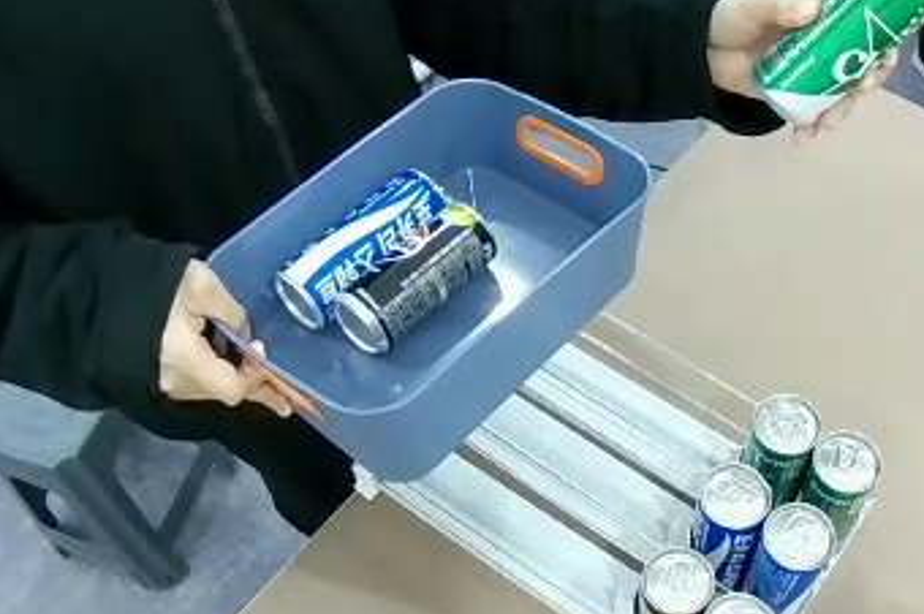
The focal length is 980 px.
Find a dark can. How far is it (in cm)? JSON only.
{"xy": [376, 313], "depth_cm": 62.5}
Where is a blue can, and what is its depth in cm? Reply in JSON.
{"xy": [387, 226], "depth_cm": 66.4}
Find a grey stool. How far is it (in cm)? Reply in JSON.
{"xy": [50, 449], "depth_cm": 143.4}
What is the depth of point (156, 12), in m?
0.58
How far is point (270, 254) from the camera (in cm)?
65.6
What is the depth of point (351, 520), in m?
0.84
